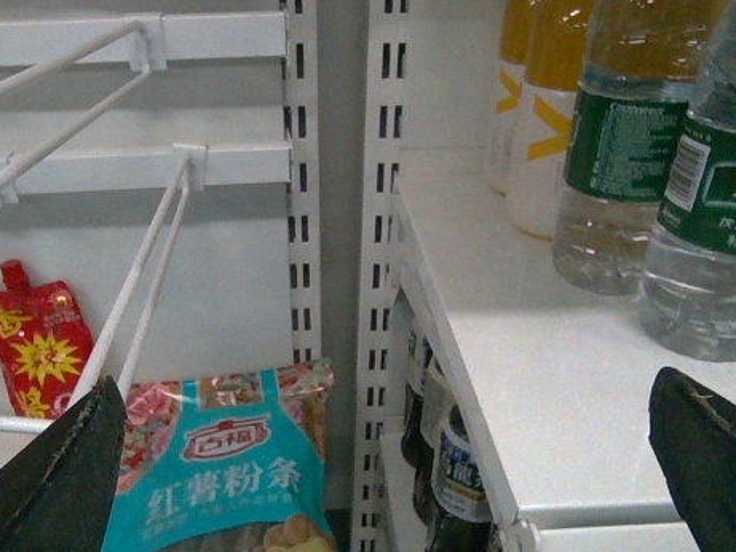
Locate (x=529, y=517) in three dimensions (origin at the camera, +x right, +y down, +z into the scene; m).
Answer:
(0.061, 0.092, 0.249)

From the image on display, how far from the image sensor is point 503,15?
17.76 inches

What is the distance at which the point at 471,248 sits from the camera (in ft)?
1.42

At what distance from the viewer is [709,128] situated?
28.4 centimetres

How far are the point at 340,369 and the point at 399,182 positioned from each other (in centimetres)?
22.5

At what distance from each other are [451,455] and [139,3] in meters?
0.39

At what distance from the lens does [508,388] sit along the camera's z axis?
1.021ft

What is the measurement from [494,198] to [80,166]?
313 mm

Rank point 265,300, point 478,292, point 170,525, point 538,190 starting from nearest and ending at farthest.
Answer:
point 478,292 → point 538,190 → point 170,525 → point 265,300

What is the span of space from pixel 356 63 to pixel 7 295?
352 millimetres

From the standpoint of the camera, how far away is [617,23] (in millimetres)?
317

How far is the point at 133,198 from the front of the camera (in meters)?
0.51

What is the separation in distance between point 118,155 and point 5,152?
0.09 m

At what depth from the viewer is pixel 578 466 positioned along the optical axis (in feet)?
0.88

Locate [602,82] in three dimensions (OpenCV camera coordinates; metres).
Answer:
(0.118, -0.098, 0.330)

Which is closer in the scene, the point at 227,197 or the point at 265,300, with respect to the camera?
the point at 227,197

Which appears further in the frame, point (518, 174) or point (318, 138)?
point (318, 138)

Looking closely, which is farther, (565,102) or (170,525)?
(170,525)

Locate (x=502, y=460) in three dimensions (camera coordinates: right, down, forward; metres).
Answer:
(0.055, 0.076, 0.269)

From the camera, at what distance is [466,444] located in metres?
0.45

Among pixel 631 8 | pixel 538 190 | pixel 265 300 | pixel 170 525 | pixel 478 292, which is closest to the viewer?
pixel 631 8

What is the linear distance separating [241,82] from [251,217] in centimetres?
11.8

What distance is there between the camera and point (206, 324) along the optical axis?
23.27 inches
